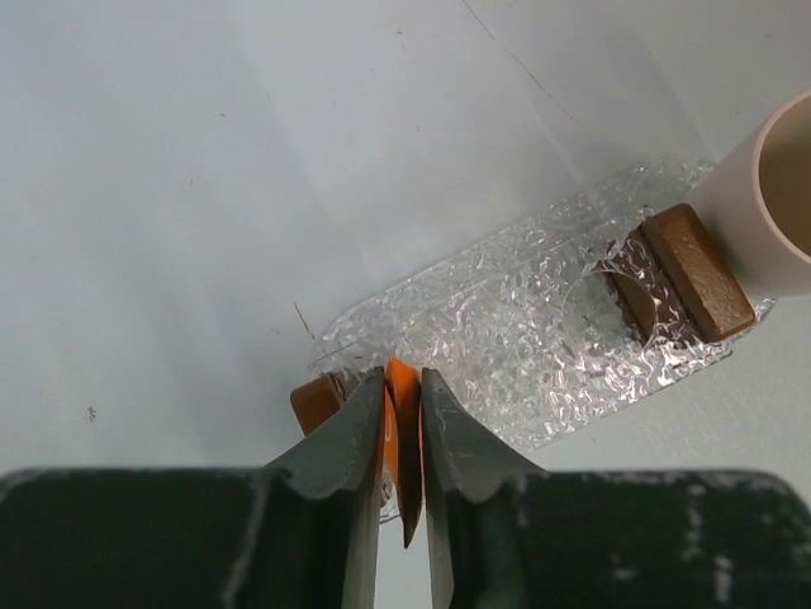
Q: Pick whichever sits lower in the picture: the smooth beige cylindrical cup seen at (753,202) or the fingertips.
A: The fingertips.
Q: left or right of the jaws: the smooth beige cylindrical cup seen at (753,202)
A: Right.
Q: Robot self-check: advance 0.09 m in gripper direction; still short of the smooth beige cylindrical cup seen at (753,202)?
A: No.
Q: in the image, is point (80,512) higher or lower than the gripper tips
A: Lower.
